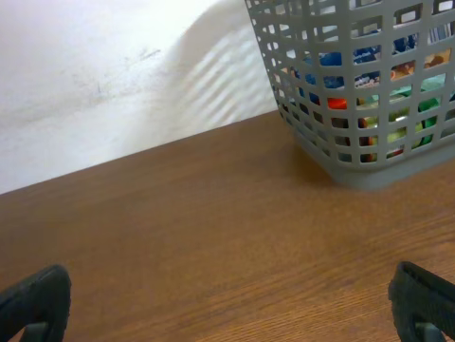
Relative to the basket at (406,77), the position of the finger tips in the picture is lower.
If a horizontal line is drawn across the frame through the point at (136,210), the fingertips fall below it.
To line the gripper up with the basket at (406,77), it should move 14.9 centimetres to the right and 2.7 centimetres up.
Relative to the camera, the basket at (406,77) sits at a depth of 27.6 centimetres.
